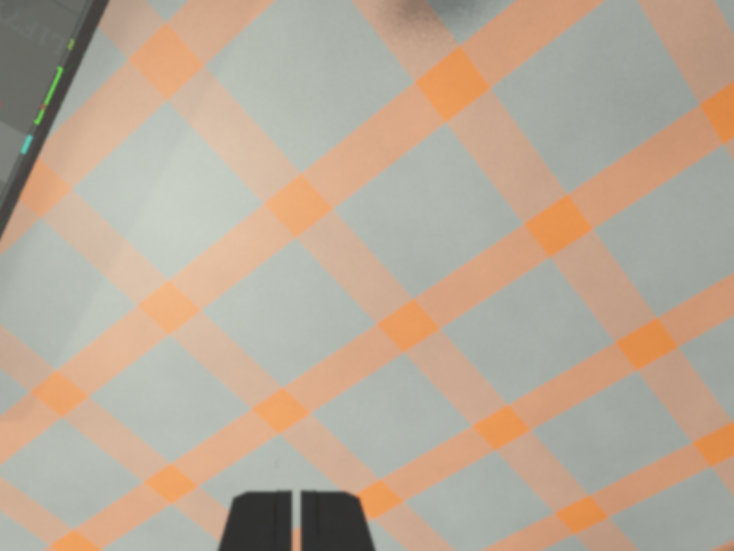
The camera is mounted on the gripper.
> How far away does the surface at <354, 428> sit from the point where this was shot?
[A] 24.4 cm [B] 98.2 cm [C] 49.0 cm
[A]
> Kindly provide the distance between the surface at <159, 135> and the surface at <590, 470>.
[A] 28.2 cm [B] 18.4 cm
[B]
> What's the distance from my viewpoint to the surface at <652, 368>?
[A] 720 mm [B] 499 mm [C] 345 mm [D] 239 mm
[D]
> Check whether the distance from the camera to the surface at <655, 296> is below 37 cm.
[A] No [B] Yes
[B]
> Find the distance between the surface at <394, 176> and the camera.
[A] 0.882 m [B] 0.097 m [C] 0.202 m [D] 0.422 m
[C]
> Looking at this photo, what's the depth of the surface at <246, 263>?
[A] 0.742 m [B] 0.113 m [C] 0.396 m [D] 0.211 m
[D]
